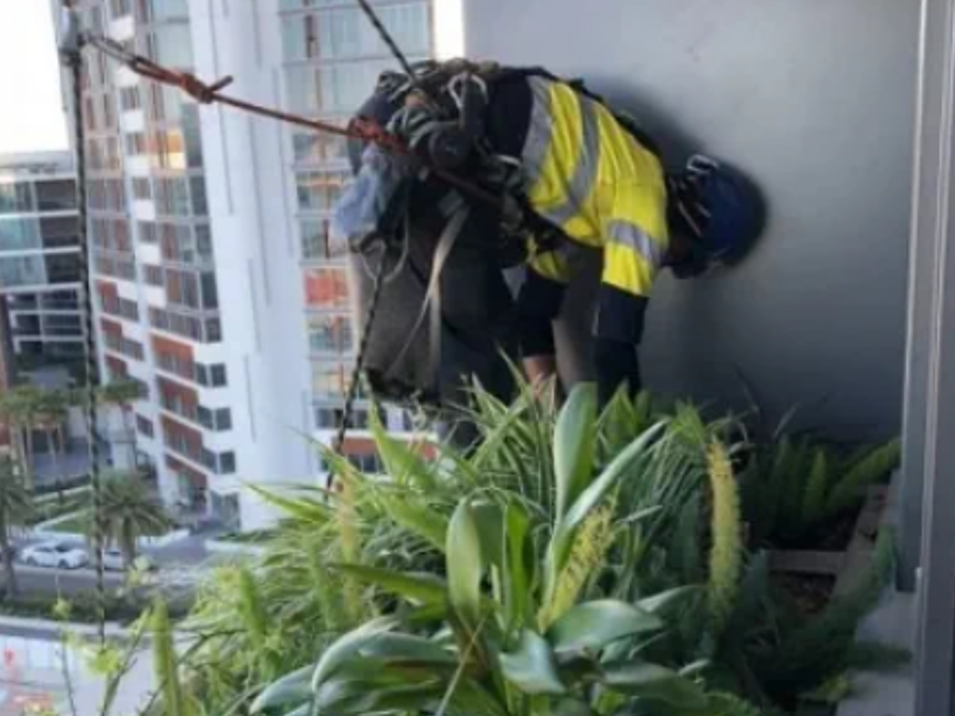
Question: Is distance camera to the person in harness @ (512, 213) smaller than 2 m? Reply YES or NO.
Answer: NO

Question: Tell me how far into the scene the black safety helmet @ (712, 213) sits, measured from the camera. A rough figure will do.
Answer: 5.0 m

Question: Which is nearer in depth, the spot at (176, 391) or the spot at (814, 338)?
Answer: The spot at (176, 391)

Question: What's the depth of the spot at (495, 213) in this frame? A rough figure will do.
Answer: 4.5 m

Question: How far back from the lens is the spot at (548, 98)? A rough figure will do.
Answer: 4.5 m

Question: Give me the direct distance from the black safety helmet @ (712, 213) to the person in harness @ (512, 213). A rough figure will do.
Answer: 0.7 m

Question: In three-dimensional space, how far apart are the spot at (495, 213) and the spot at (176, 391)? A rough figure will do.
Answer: 1.1 m

